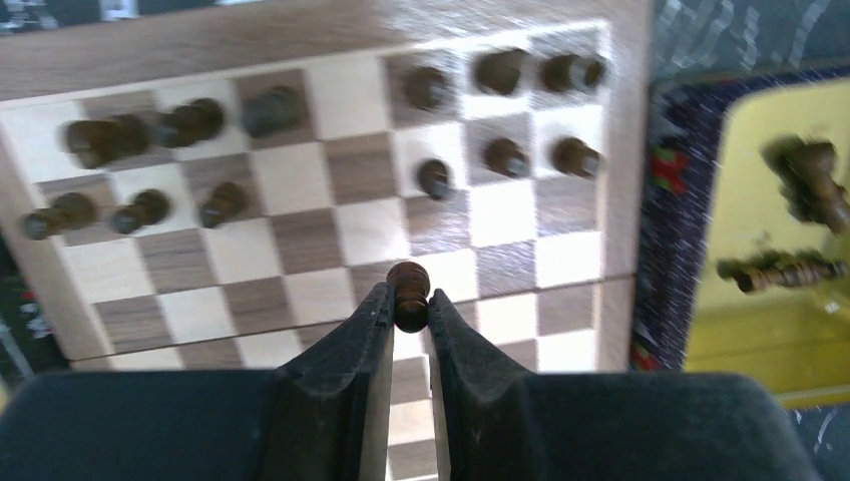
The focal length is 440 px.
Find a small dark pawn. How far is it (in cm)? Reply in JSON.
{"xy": [408, 281], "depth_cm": 15.2}
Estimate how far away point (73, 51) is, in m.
0.165
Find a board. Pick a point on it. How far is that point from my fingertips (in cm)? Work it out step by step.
Where the fingertips would meet: at (410, 296), depth ≈ 14.9 cm
Board: at (226, 296), depth ≈ 20.8 cm
Ahead = object depth - fingertip depth = 20.8 - 14.9 = 5.9 cm
Right of the fingertips ≈ -9.0 cm
Down from the fingertips ≈ 0.7 cm
Distance = √(ahead² + right² + down²) = √(5.9² + (-9.0)² + 0.7²) = 10.8 cm
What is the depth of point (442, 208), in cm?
20.0
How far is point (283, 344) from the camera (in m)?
0.220
